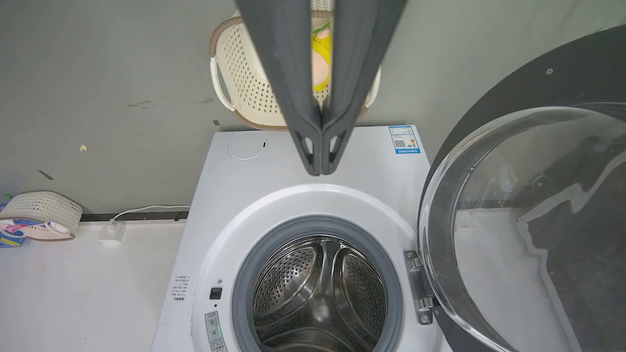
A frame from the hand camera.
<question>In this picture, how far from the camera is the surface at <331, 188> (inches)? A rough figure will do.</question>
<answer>24</answer>
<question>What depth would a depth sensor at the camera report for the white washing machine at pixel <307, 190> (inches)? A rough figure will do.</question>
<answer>24</answer>
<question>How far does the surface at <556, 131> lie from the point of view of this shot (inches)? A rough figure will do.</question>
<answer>9</answer>
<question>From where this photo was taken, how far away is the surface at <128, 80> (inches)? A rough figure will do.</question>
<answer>24</answer>
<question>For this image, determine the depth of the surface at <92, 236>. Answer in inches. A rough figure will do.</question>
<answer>44</answer>
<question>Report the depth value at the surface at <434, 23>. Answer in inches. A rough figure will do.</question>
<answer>20</answer>
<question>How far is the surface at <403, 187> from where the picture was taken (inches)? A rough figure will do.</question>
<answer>23</answer>
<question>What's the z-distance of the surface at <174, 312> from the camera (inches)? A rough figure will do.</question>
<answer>17</answer>
